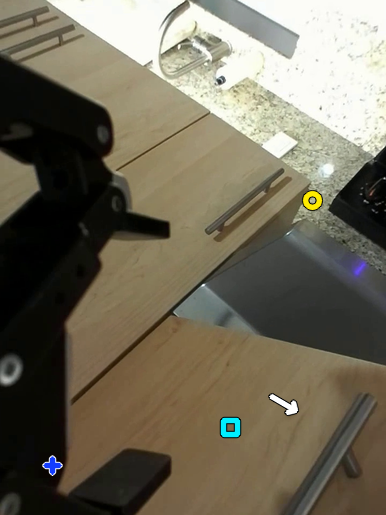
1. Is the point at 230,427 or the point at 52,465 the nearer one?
The point at 52,465.
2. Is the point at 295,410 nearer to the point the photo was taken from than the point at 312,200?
Yes.
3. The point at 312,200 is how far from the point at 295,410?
88.3cm.
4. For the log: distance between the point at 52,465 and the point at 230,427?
27.1cm.
